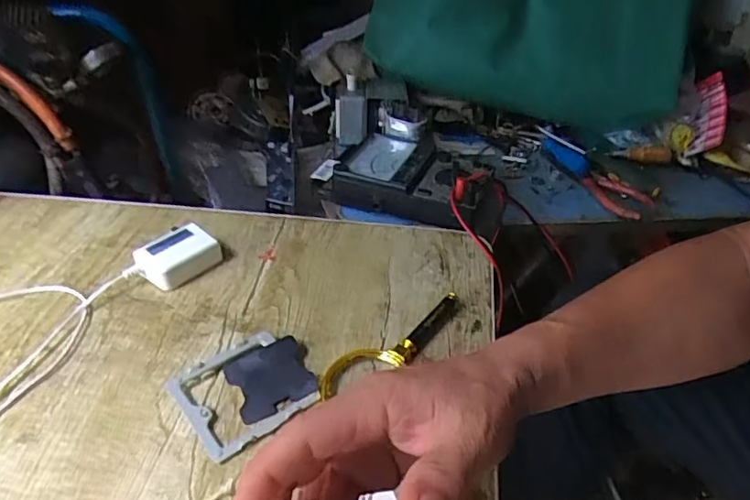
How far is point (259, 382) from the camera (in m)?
0.403
